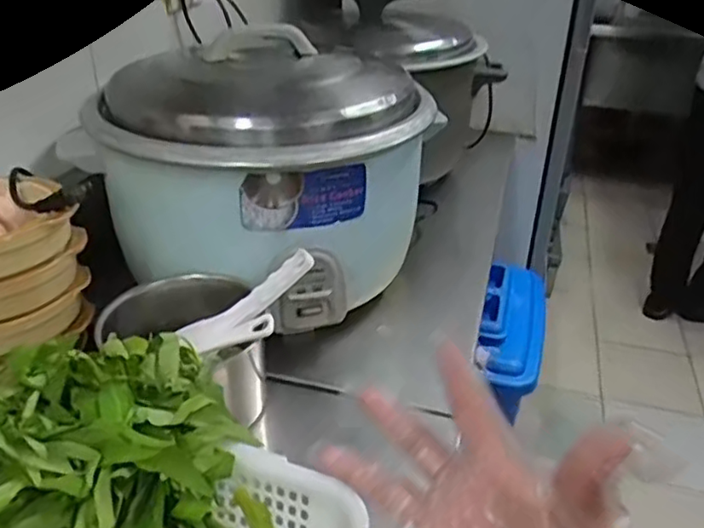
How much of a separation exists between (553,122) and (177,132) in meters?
1.25

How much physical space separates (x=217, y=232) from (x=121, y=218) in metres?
0.17

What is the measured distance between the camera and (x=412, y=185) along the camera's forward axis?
2.880ft

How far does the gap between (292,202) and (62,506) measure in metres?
0.38

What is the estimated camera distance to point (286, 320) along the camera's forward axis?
76.7 centimetres

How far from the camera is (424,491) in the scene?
32.3cm

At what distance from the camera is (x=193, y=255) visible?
732 millimetres

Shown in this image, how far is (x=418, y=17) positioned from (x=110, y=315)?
2.832 ft

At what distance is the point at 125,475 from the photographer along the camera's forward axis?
0.45 meters

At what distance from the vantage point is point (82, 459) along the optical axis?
446mm

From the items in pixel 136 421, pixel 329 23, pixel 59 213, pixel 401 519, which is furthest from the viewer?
pixel 329 23

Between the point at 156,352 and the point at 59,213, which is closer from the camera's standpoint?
the point at 156,352

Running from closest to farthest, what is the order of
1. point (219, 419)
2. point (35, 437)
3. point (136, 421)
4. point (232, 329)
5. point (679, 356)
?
point (35, 437) → point (136, 421) → point (219, 419) → point (232, 329) → point (679, 356)

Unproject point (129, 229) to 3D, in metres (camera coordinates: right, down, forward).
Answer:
(-0.277, -0.043, 0.794)

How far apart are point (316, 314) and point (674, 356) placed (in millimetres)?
1906

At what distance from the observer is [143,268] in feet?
2.70

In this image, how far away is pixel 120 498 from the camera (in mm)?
453

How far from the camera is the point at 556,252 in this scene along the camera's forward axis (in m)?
2.61

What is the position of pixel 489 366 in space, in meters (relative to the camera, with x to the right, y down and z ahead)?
(0.278, 0.208, 1.289)

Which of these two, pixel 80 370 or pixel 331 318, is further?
pixel 331 318

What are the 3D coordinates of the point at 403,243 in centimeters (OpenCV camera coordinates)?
(7.4, -3.0, 91.6)

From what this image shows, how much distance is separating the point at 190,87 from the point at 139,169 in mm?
135
